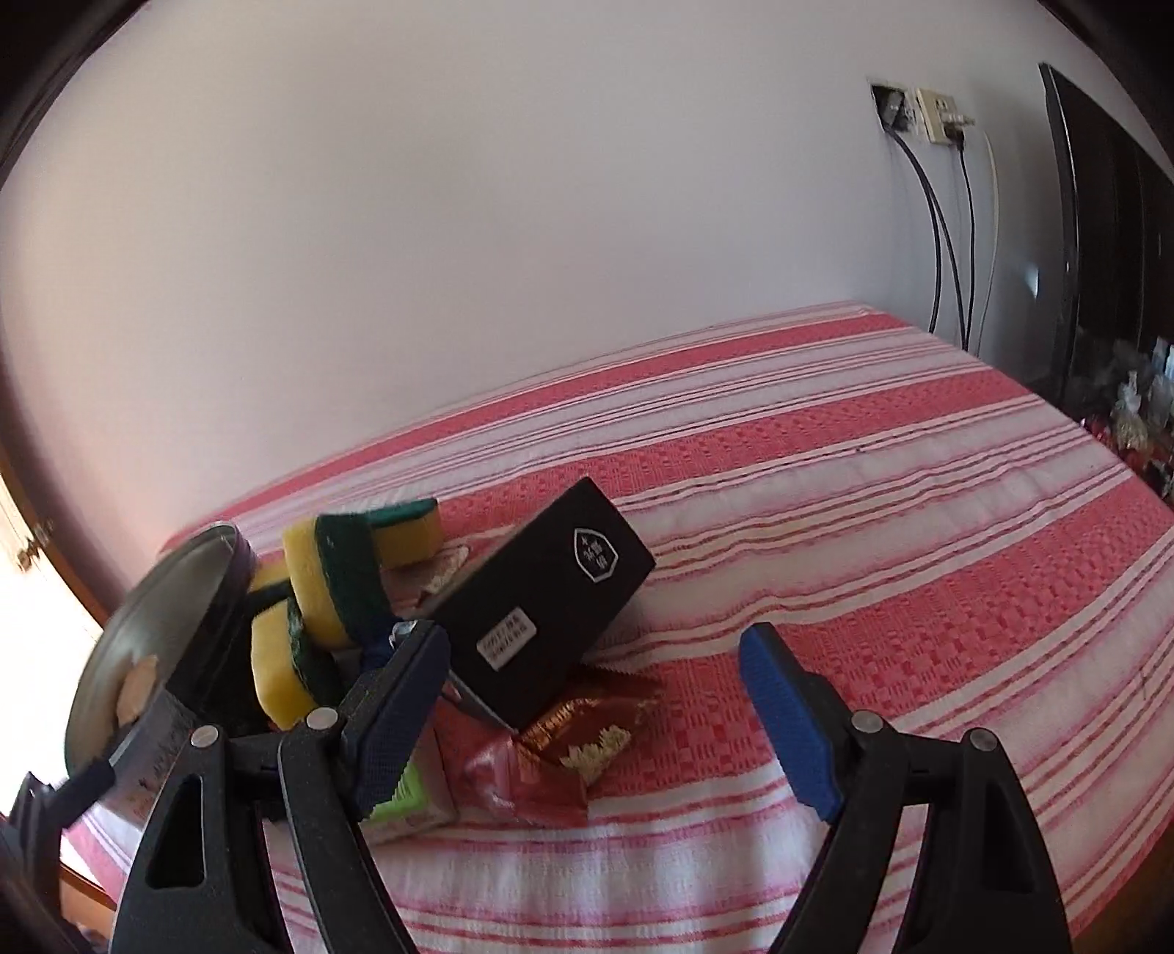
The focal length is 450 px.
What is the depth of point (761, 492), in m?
0.250
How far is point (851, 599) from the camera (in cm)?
17.4
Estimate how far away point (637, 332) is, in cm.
50.2
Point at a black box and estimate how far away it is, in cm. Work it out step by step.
Pixel: (519, 614)
Edges: (492, 551), (582, 654)
Size in pixels = sqrt((582 - 492)^2 + (654 - 551)^2) = 137 px
Physical size: about 4.7 cm
Depth = focal length * physical size / size in pixels = 450 * 4.7 / 137 = 15.4 cm
